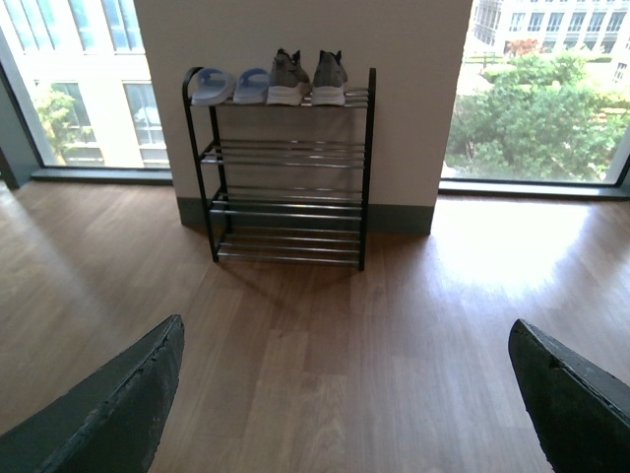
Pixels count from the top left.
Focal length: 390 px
Of the surface at 424,422 and the surface at 551,228, which lies nearer to the camera? surface at 424,422
Which of the surface at 452,442 and the surface at 551,108 is the camera farther from? surface at 551,108
depth from camera for the surface at 344,72
(Unit: centimeters) Digits only. 107.3
Which has the lower depth value, the surface at 454,328 or the surface at 593,435? surface at 593,435
